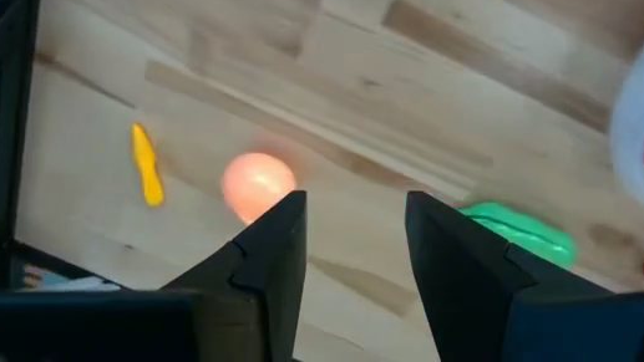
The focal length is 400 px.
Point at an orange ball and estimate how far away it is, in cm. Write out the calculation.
Location: (258, 181)
Edges: (227, 204), (281, 160)
Apparent size = √((281 - 227)² + (204 - 160)²) = 70 px
Physical size ≈ 4.7 cm
Distance from the camera = focal length · physical size / apparent size = 400 · 4.7 / 70 = 26.9 cm
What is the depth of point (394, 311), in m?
0.350
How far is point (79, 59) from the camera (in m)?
0.290
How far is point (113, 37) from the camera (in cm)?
28.1
